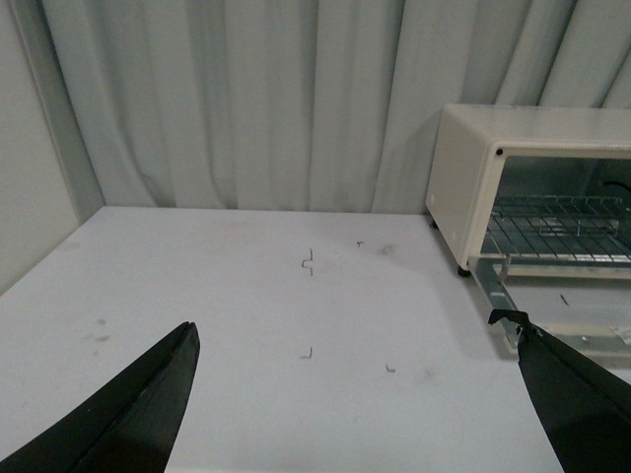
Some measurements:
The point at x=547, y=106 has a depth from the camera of 58 cm.
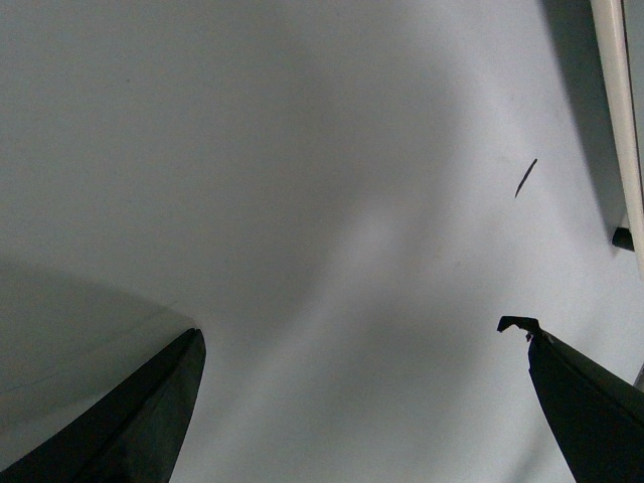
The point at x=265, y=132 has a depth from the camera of 10 cm.
